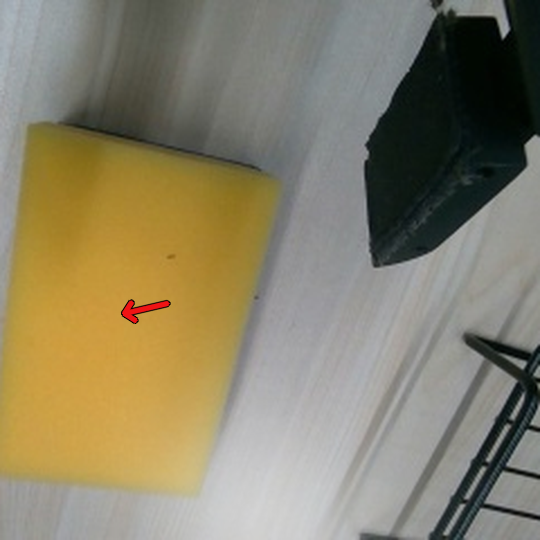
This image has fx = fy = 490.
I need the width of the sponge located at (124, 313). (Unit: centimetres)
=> 6.8
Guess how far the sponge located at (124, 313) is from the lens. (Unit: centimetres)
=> 14.1
